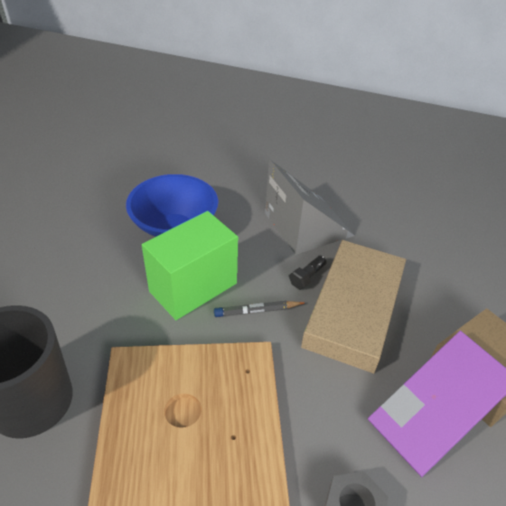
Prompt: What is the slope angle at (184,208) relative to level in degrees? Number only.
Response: 45

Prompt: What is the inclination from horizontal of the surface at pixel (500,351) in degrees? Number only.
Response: 0

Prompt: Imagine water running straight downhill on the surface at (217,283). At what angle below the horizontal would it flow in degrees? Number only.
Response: 90

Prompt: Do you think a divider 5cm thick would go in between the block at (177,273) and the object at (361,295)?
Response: yes

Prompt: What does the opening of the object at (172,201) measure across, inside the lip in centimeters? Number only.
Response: 9

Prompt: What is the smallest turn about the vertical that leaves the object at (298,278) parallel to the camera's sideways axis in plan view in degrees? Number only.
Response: 47

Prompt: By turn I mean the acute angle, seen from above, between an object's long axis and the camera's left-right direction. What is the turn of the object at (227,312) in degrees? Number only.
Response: 10

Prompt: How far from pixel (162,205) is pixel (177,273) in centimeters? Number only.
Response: 15

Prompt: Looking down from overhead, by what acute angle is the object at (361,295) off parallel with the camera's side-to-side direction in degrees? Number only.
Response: 68

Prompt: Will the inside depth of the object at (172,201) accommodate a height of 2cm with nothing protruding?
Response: yes

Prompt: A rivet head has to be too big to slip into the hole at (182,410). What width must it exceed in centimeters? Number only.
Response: 3

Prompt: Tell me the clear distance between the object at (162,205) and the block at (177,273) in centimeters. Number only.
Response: 1

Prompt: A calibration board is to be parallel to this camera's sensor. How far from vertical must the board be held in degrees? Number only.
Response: 45

